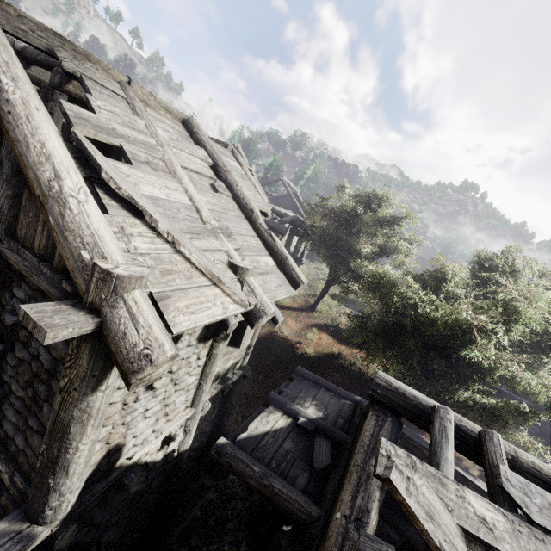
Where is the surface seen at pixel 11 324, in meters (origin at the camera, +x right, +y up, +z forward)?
(-3.61, -0.67, 3.77)

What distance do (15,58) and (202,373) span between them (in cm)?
586

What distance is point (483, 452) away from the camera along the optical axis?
328cm

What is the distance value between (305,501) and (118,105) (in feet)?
28.1

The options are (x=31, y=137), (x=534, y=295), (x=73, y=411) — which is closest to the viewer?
(x=73, y=411)

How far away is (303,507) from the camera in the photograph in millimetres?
4895

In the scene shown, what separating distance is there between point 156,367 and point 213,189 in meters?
5.26

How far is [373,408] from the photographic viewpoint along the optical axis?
408cm

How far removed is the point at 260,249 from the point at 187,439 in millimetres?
4642

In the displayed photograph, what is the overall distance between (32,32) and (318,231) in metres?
14.6

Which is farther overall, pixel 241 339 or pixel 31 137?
pixel 241 339

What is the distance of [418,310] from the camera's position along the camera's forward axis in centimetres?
970

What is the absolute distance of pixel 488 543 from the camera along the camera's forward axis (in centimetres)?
251

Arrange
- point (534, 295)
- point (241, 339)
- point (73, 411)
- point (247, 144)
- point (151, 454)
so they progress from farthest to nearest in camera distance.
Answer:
point (247, 144) → point (534, 295) → point (241, 339) → point (151, 454) → point (73, 411)

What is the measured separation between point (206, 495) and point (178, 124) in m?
9.28

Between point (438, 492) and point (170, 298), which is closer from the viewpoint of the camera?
point (438, 492)

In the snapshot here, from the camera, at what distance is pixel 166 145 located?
20.1 feet

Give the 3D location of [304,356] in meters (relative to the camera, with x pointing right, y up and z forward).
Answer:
(1.64, -4.63, 15.67)

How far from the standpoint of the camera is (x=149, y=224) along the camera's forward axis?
164 inches

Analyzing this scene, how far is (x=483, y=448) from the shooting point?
3.30 metres

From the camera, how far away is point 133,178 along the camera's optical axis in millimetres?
4637

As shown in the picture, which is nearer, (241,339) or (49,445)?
(49,445)

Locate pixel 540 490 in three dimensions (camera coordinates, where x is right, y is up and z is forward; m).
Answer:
(2.81, -2.28, 2.92)
